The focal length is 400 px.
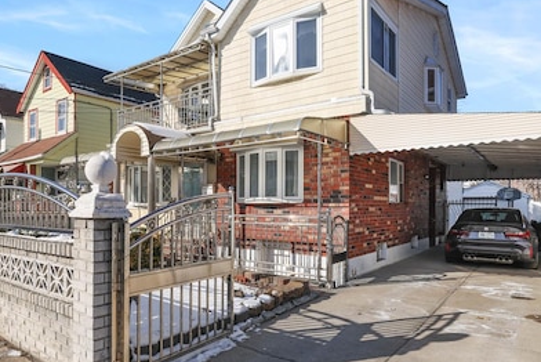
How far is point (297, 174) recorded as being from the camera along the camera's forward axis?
959cm

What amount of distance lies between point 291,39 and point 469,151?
546 cm

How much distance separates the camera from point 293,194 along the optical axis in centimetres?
961

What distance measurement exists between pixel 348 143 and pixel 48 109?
60.1 feet

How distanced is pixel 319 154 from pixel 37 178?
5.22 meters

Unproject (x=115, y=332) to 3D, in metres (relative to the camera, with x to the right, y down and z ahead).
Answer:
(-1.42, 1.38, 3.46)

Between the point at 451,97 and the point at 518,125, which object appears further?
the point at 451,97

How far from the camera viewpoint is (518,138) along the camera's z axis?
23.6ft

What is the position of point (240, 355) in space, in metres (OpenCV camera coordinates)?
(-0.34, 1.95, 4.35)

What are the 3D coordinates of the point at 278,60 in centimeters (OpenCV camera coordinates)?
(15, -304, 1062)

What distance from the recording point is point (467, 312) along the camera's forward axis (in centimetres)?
614

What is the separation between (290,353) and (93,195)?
2.76m

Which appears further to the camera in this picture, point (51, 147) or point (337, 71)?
point (51, 147)

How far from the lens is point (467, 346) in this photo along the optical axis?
477 centimetres

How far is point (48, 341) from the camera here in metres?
3.89

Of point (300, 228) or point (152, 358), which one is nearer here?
point (152, 358)

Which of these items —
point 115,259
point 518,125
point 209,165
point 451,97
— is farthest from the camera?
point 451,97

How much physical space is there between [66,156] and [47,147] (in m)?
1.08

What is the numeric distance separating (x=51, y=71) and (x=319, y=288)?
1955 cm

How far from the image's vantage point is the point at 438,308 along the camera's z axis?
6344mm

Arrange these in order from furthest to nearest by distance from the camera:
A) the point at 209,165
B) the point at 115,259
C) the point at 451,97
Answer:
1. the point at 451,97
2. the point at 209,165
3. the point at 115,259

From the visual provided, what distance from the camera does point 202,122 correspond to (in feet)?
42.1

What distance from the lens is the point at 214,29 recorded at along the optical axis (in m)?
11.7
